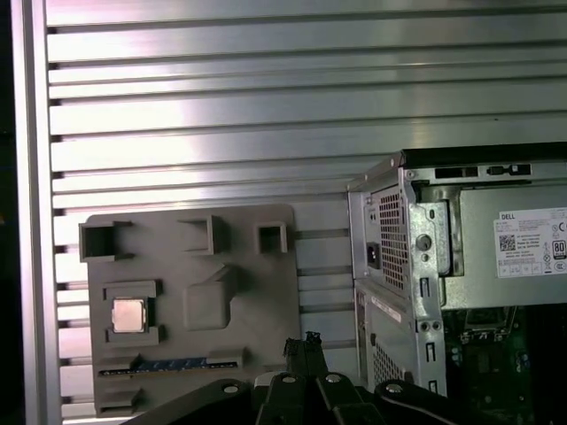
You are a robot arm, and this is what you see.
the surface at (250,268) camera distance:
14.6 inches.
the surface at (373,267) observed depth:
13.2 inches.
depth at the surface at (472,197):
8.7 inches.
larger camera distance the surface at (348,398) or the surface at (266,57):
The surface at (266,57).
